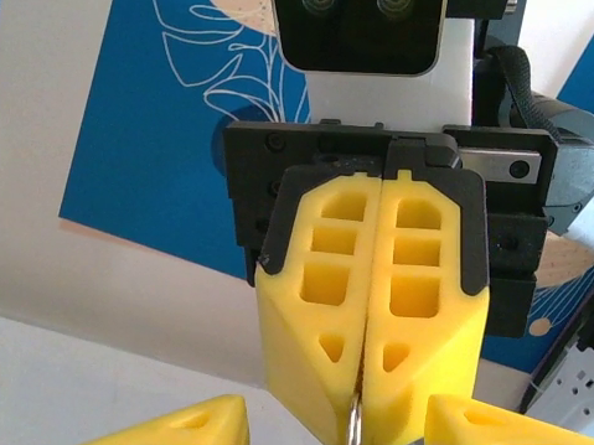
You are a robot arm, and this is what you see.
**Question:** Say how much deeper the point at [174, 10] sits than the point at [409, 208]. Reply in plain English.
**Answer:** Just about 44.9 cm.

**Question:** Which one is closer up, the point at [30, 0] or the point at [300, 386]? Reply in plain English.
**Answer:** Closer: the point at [300, 386]

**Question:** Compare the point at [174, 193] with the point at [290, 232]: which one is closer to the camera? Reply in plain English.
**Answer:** Going with the point at [290, 232].

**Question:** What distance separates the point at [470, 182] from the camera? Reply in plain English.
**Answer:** The depth is 12.1 cm.

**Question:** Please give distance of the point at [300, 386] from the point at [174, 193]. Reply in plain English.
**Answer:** Best guess: 58.1 cm.

